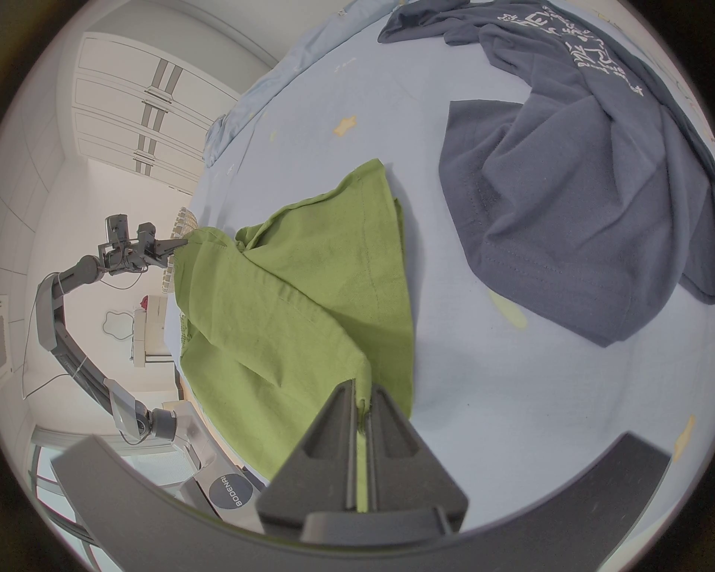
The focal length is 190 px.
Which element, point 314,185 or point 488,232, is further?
point 314,185

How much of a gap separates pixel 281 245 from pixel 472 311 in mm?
145

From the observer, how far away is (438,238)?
0.111 m

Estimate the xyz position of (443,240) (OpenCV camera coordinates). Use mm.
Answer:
(52, -27, 109)

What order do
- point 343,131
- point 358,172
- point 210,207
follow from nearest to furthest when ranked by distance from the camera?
point 358,172
point 343,131
point 210,207

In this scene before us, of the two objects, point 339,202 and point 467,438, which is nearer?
point 467,438

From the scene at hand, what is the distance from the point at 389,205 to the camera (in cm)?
12.1

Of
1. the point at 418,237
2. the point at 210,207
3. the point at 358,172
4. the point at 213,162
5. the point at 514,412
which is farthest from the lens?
the point at 213,162

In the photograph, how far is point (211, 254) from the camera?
245 millimetres

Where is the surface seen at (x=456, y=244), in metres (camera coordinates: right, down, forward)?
(0.058, -0.024, 0.104)

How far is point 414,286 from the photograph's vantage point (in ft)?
0.371

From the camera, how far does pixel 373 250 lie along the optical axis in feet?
0.385

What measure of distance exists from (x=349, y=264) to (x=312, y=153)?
17.5 centimetres

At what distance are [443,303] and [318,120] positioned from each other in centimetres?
28.9

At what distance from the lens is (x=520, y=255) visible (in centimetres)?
7.4

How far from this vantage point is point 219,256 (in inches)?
9.32

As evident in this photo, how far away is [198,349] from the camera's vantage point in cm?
25.4

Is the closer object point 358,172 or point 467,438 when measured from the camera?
point 467,438

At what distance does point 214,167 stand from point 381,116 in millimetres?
906

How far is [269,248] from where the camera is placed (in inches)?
6.36

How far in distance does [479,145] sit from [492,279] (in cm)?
8.4

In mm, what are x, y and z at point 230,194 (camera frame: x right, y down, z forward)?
(-283, -203, 361)
